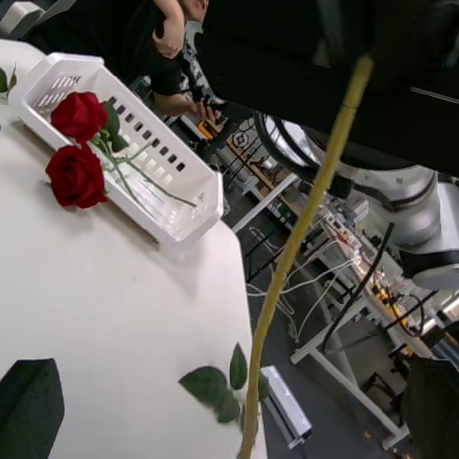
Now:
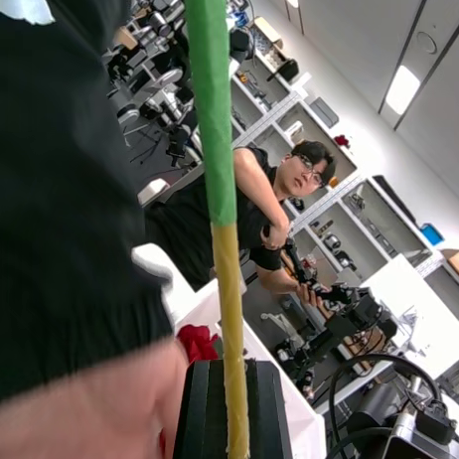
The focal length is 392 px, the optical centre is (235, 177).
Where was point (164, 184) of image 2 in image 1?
[36, 8]
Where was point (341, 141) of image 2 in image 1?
out of view
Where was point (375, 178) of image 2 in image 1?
hidden
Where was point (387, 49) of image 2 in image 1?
out of view
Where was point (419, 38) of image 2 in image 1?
out of view
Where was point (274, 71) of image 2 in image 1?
out of view
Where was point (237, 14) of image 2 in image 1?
out of view
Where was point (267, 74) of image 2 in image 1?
out of view
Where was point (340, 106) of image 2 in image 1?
out of view
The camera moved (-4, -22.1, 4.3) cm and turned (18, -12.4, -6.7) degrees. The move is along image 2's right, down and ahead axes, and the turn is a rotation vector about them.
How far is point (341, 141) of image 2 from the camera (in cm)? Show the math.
In image 1: out of view, so can't triangulate
Depth by eye ≈ 536.2 cm
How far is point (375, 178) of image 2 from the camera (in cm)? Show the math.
In image 1: hidden, so can't triangulate
Depth by eye ≈ 527.2 cm
